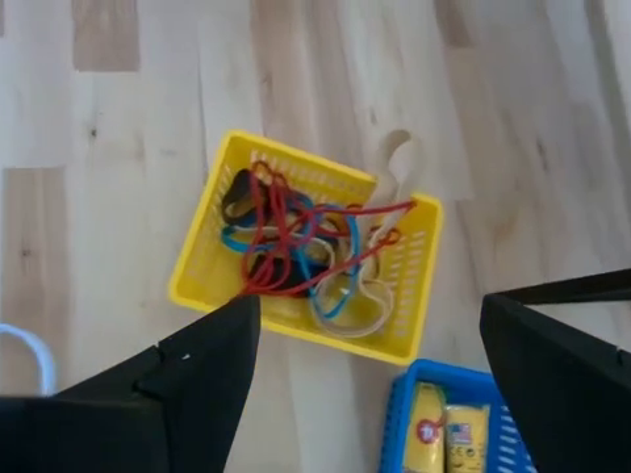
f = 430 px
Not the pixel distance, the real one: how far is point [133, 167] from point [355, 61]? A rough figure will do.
~0.20 m.
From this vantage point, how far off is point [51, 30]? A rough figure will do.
~0.32 m.
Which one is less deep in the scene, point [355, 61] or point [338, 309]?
Point [338, 309].
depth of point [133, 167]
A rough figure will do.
~0.31 m.
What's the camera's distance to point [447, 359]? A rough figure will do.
~0.32 m.
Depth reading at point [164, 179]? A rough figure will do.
~0.31 m.
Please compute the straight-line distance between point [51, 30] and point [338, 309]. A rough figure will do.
~0.29 m.
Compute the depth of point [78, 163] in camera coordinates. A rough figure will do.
~0.30 m.
